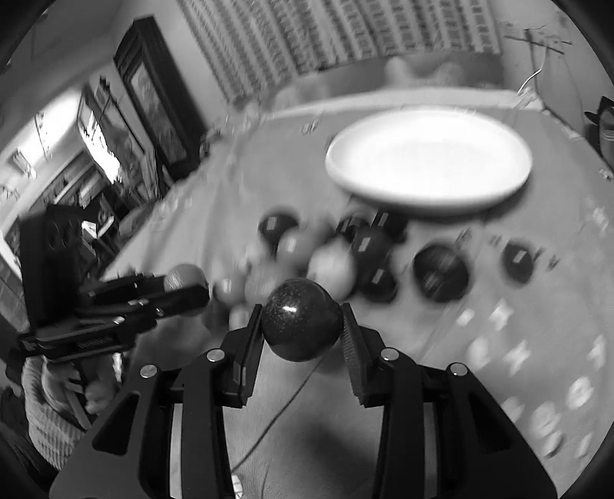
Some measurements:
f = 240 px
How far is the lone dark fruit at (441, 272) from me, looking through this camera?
13.7 cm
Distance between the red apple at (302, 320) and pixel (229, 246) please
21.0 cm
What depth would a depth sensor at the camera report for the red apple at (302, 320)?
9.8 cm
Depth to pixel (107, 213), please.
283.6 cm
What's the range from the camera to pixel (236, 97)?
115.0 cm
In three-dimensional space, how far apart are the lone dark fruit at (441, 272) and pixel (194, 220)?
37.1 cm
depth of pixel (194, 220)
37.3 cm
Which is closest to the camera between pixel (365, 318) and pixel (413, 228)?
pixel (365, 318)
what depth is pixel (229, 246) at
28.4 cm
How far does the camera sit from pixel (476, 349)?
10.7 cm
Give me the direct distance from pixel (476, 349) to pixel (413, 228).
12.1 cm
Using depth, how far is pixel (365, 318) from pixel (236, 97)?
145.1 cm
